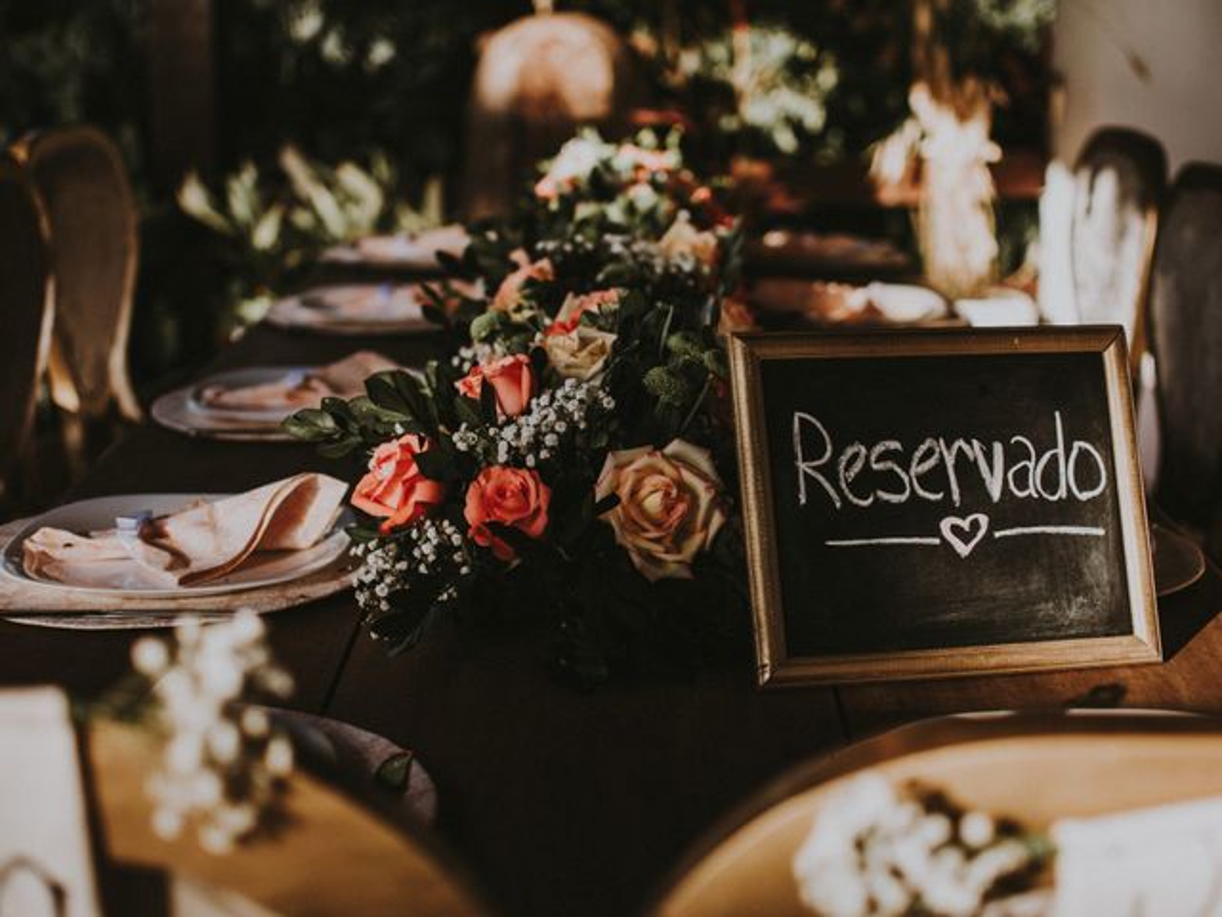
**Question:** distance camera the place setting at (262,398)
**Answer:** 245.5 centimetres

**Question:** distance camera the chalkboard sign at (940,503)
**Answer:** 173.2 centimetres

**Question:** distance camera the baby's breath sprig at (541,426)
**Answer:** 178.4 centimetres

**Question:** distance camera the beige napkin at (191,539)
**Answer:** 189.4 centimetres

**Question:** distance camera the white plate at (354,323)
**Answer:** 301.8 centimetres

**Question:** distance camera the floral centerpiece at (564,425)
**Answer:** 177.5 centimetres

